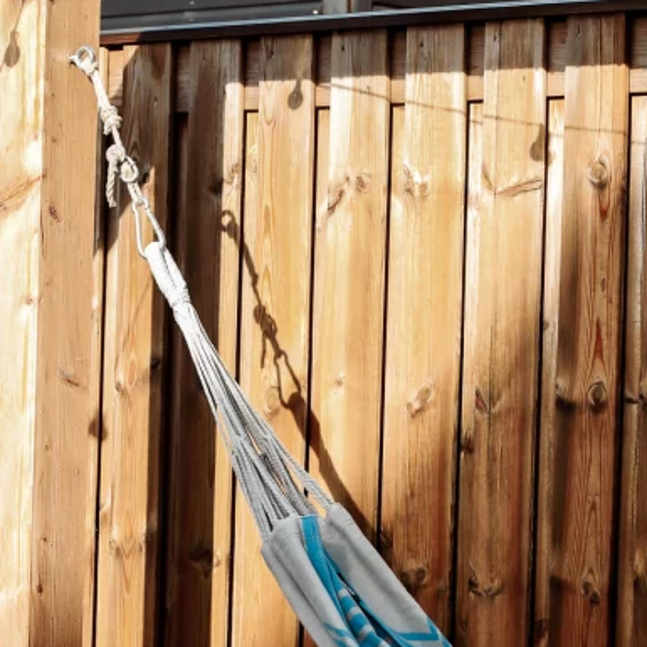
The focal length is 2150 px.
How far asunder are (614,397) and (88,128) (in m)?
0.94

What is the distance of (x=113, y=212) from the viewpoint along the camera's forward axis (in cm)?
386

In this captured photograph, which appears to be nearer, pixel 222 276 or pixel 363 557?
pixel 363 557

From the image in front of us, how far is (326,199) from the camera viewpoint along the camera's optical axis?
3642 millimetres

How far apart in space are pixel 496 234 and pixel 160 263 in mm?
541

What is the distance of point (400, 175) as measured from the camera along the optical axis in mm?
3569

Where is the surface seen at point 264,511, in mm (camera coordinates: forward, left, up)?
(3241, 89, -285)

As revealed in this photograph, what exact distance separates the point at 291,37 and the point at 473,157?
0.43m

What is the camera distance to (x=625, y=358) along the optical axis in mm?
3339

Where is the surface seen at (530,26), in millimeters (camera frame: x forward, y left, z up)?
(3468, -330, 475)

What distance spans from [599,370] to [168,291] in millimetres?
688

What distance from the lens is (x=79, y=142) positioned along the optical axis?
3.46 m

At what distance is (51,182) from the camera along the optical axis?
343cm

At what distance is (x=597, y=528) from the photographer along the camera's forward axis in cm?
334

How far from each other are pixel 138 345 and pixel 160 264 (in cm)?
42

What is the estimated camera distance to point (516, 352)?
3439 millimetres

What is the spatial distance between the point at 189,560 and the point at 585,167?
3.27 feet

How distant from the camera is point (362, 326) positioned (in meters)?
3.59

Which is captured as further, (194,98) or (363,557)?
(194,98)

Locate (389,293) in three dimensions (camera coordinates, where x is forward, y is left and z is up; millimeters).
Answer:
(3569, -108, 50)

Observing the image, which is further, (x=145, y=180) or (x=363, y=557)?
(x=145, y=180)
